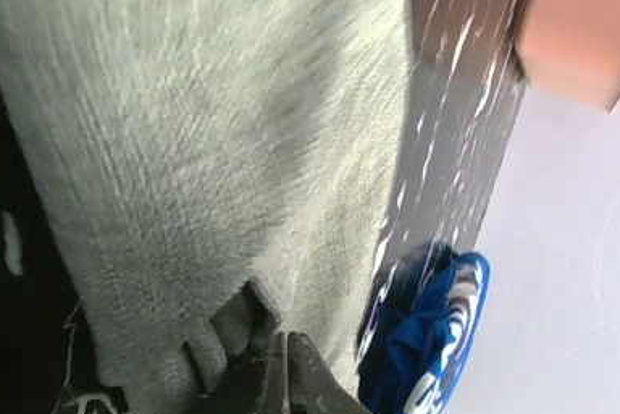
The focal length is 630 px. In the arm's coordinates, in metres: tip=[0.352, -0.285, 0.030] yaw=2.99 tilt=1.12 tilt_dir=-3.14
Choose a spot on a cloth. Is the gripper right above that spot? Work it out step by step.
Cloth: at (194, 29)
Spot straight below the gripper: (217, 317)
Offset right in the image ≈ -0.011 m
Offset up in the image ≈ 0.077 m
Image right, in the arm's axes = (cos(yaw), sin(yaw)) = (cos(2.99), sin(2.99)) = (-0.989, 0.151)
Image up, in the arm's axes = (-sin(yaw), cos(yaw)) = (-0.151, -0.989)
Move = offset right × image right + offset up × image up = -0.011 × (-0.989, 0.151) + 0.077 × (-0.151, -0.989) = (-0.001, -0.078) m
Target = tip + move = (0.352, -0.285) + (-0.001, -0.078) = (0.351, -0.363) m
Length of the move = √((-0.001)² + (-0.078)²) = 0.078 m
Lined up (within 0.02 m)? 0.078 ≥ 0.02, so no
